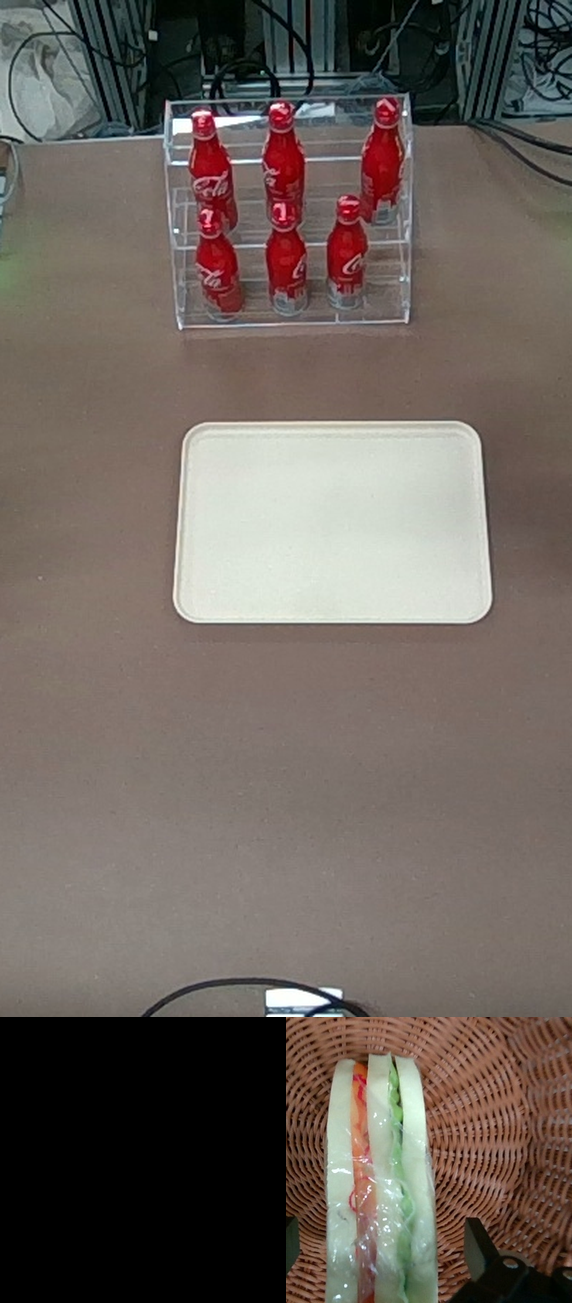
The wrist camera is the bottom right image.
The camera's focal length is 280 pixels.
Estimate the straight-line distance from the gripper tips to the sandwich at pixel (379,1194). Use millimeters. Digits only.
39

